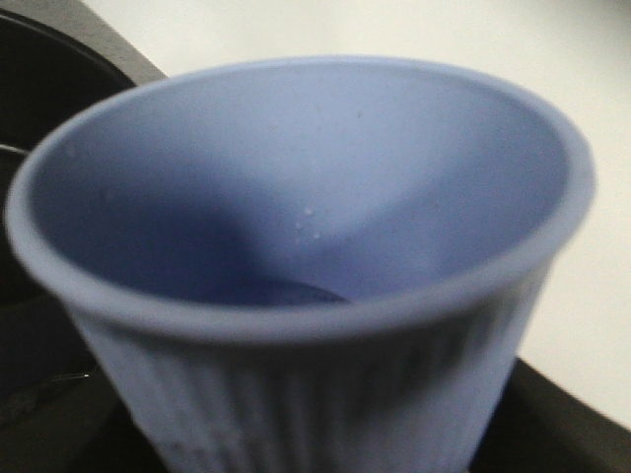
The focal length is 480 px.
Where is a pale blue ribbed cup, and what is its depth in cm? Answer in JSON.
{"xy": [204, 217], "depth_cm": 11.5}
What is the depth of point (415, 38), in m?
0.345
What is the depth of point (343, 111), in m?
0.114
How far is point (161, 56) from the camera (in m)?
0.484
